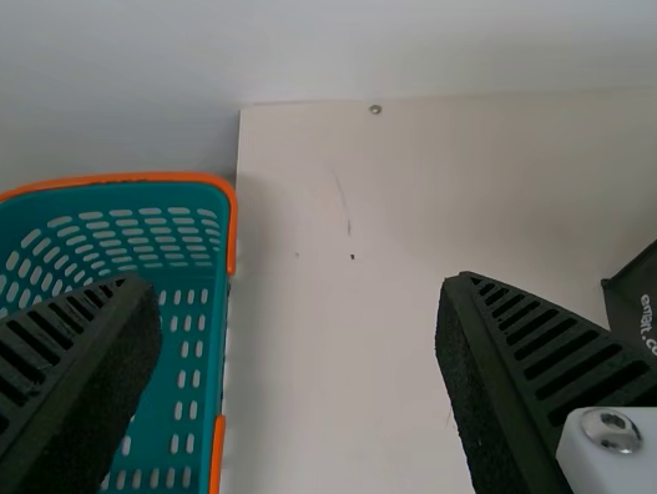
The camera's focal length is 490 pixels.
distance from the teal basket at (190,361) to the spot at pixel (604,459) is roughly 22.9 inches
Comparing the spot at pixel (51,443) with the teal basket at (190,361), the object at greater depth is the teal basket at (190,361).
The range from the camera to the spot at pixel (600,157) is 21.8 inches.
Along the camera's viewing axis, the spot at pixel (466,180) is 21.5 inches out.
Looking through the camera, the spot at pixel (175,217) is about 22.0 inches away.
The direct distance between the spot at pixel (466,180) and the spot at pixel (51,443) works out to 20.7 inches.
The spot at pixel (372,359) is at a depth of 17.9 inches.
